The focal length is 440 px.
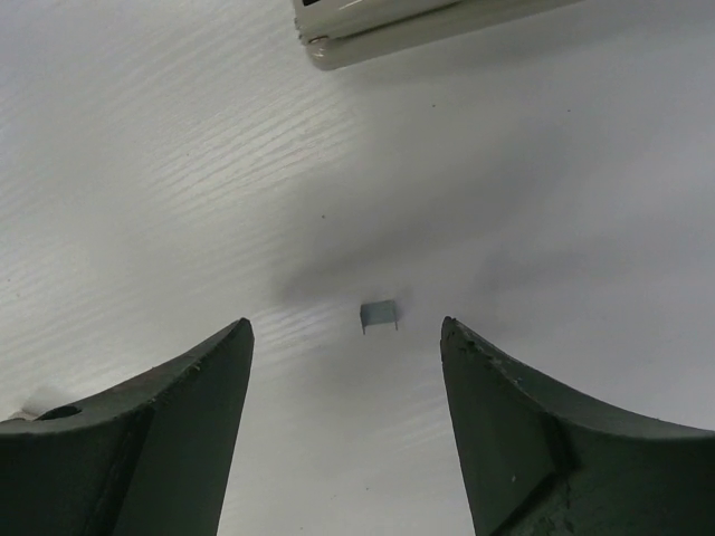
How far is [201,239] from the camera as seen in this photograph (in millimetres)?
161

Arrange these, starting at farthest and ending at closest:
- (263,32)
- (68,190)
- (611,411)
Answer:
(68,190)
(263,32)
(611,411)

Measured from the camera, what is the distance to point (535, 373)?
0.325 feet

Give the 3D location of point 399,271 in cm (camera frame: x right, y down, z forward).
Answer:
(1.5, 0.0, 16.0)

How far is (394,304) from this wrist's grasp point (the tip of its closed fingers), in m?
0.025

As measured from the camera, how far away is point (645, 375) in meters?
0.167

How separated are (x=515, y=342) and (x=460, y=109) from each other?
8.7 cm

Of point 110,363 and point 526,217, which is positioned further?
point 110,363

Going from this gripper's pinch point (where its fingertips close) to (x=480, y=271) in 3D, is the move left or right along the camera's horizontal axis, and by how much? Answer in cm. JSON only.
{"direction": "right", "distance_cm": 4.8}

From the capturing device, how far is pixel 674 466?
0.150 ft

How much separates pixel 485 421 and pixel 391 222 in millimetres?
77

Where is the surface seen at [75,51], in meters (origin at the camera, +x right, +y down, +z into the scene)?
(-0.093, -0.073, 0.143)

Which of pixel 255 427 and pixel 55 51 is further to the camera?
pixel 255 427

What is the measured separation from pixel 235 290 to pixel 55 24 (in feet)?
0.345

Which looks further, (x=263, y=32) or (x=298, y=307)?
(x=298, y=307)

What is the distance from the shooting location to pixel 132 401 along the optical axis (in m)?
0.079

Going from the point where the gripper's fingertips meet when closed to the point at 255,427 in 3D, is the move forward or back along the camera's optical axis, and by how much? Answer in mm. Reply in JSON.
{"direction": "forward", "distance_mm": 38}

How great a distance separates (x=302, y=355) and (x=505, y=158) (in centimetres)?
10.5

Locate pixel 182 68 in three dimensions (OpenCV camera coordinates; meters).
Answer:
(-0.058, -0.067, 0.143)

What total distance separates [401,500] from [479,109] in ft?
0.543

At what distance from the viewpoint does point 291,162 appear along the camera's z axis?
15.0 cm

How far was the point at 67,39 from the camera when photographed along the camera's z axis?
14.2cm

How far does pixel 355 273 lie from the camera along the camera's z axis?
16.2 cm

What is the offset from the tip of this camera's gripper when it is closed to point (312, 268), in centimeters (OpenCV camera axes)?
(-1.3, -2.1, 1.3)

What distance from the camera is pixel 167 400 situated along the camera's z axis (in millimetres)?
81

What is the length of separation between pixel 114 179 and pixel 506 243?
0.142 meters

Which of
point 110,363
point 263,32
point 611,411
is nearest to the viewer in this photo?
point 611,411
